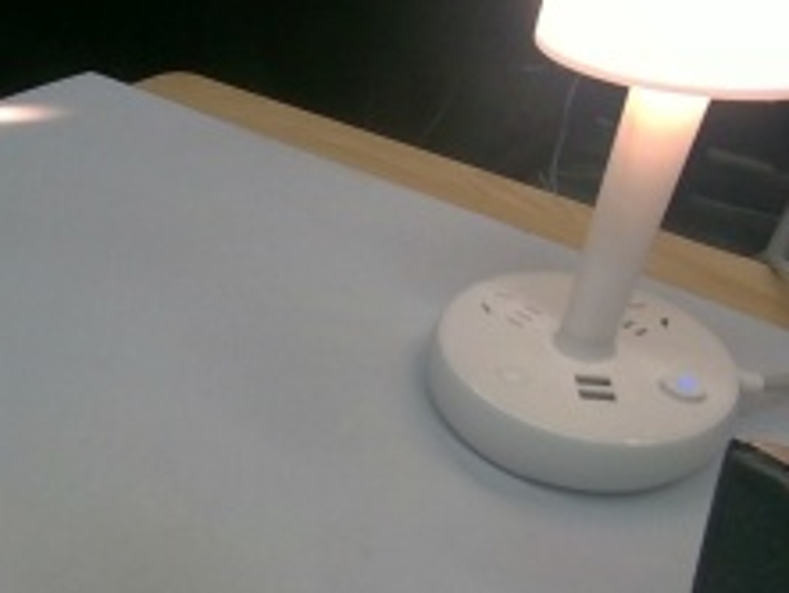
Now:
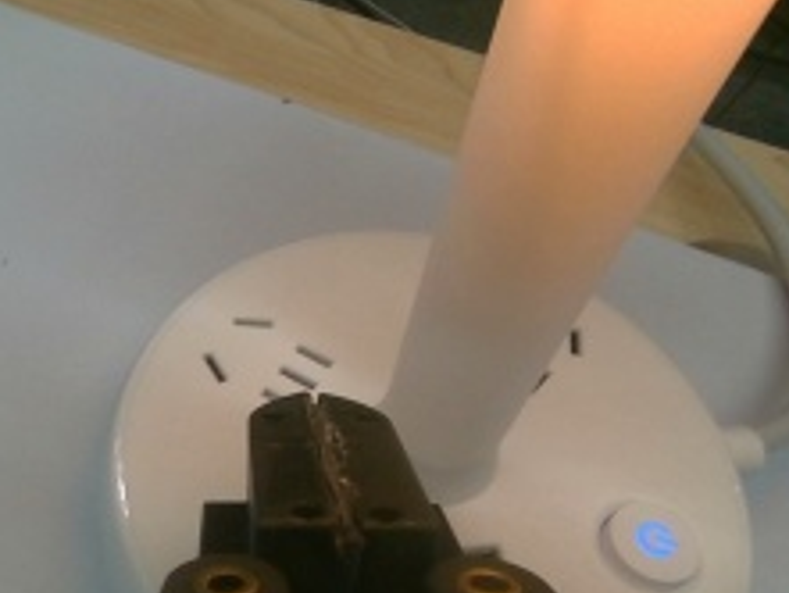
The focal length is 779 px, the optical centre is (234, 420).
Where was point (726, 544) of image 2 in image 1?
[723, 393]
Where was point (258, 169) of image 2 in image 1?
[506, 259]
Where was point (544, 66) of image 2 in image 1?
[619, 165]
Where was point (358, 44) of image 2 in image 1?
[571, 214]
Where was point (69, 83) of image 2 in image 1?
[403, 213]
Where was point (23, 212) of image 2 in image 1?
[380, 263]
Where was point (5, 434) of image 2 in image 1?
[373, 343]
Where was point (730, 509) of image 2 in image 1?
[729, 384]
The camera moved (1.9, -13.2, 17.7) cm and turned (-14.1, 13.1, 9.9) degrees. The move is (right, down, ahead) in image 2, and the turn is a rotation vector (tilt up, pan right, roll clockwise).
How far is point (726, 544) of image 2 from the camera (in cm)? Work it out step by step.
In image 1: (723, 393)
Lens distortion: small
Without the rotation = (723, 393) rotated by (14.1, -13.1, -9.9) degrees = (493, 143)
Disparity in y = 143 - 544 = -401 px
Pixels from centre = 143 - 420 = -277 px
Depth = (focal length · move down - pixels from centre · move ahead) / disparity = (779 · (-13.2) - (-277) · 17.7) / (-401) = (-10282.8 - (-4902.9)) / (-401) = -5379.9 / (-401) = 13.4 cm
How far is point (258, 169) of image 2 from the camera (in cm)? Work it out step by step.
In image 1: (506, 259)
Lens distortion: small
Without the rotation = (506, 259) rotated by (14.1, -13.1, -9.9) degrees = (284, 25)
Disparity in y = 25 - 169 = -144 px
Pixels from centre = 25 - 420 = -395 px
Depth = (focal length · move down - pixels from centre · move ahead) / disparity = (779 · (-13.2) - (-395) · 17.7) / (-144) = (-10282.8 - (-6991.5)) / (-144) = -3291.3 / (-144) = 22.9 cm
